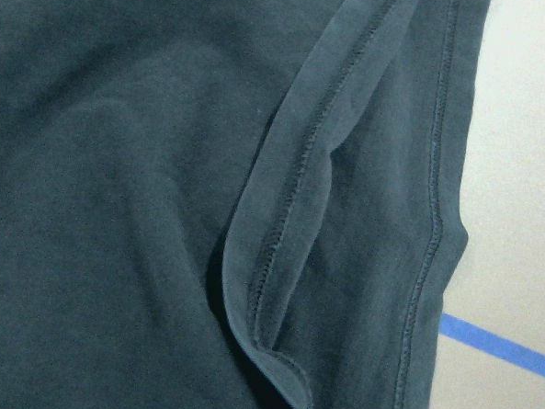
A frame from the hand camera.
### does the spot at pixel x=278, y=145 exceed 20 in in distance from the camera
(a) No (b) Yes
a

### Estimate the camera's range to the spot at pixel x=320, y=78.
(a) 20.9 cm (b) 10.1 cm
a

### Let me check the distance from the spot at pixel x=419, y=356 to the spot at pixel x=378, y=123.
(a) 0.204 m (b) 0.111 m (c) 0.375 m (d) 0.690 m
b

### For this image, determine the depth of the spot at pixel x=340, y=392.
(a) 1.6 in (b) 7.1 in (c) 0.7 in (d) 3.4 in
b

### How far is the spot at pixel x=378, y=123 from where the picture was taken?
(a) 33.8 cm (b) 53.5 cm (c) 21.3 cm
c

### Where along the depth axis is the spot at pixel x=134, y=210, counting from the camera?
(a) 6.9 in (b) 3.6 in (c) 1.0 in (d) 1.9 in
a

